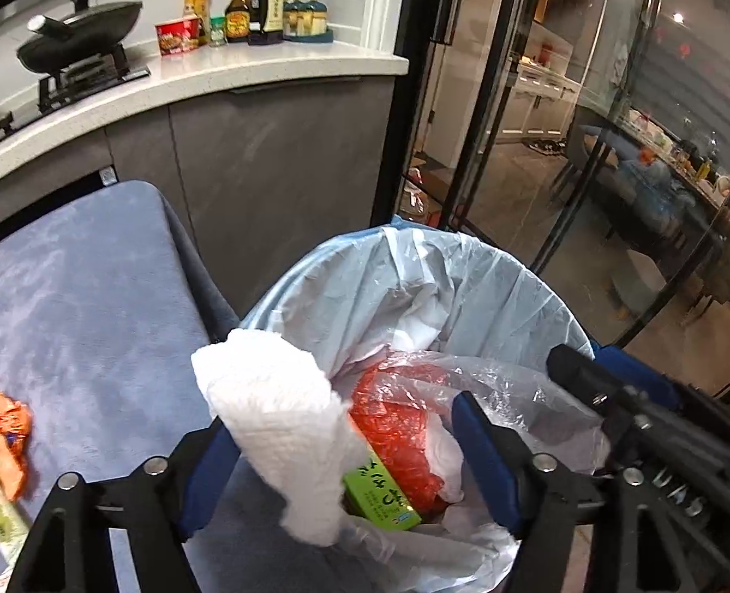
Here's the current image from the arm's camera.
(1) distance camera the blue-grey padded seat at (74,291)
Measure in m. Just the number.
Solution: 0.192
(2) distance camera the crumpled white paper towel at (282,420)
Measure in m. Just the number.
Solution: 0.104
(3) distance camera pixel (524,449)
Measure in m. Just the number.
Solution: 0.079
